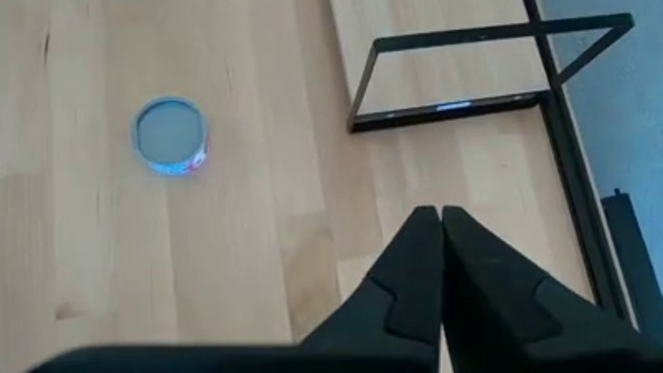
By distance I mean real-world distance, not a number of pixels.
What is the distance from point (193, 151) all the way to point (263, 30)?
150mm

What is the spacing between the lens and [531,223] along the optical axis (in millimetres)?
521

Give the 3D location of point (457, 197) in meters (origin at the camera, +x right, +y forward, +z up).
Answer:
(0.126, 0.522, -0.010)

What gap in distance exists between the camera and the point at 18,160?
49.9 centimetres

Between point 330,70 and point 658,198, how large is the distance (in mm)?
1299

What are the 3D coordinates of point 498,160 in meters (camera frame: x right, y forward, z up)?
(0.172, 0.532, 0.026)

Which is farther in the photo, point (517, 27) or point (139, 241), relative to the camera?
point (139, 241)

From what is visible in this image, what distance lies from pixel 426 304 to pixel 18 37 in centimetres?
57.6

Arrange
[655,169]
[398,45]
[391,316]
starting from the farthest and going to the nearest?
[655,169] > [398,45] > [391,316]

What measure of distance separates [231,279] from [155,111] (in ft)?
0.55

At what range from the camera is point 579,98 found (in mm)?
1484

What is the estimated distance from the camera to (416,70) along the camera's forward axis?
499 millimetres

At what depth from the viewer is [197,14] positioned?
0.54 m

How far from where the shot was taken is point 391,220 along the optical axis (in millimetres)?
513

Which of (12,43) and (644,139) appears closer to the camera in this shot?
(12,43)

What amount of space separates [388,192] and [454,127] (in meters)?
0.10

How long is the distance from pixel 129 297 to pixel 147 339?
0.125 ft

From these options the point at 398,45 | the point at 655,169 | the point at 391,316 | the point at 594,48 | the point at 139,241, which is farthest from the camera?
the point at 655,169

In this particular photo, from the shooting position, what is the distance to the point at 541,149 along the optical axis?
1.765 feet

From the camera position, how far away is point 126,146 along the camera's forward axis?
0.51 meters

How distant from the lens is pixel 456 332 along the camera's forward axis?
84mm

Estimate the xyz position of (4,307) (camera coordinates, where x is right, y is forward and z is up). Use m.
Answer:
(-0.268, 0.472, -0.099)

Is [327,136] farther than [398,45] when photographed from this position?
Yes
